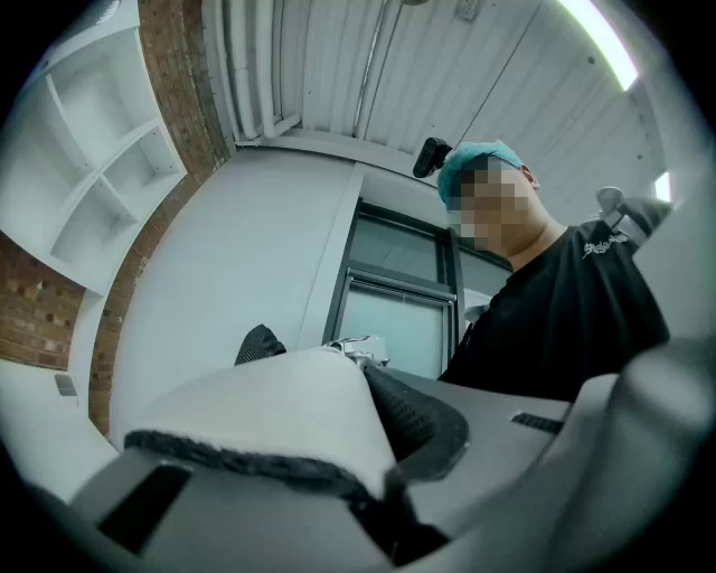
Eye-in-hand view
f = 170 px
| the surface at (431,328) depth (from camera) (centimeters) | 118.8 |
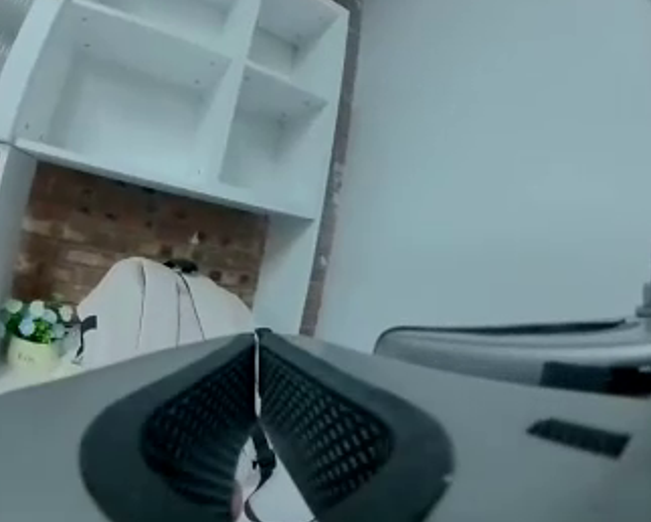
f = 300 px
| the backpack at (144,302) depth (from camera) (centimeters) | 47.8 |
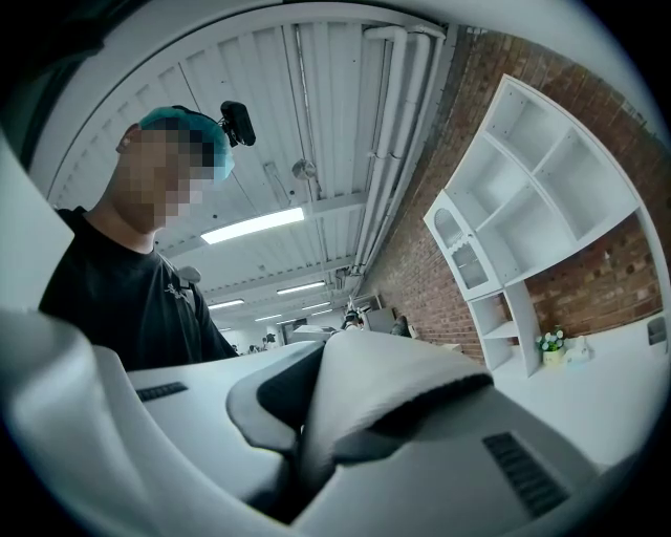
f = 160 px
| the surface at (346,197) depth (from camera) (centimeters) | 204.5 |
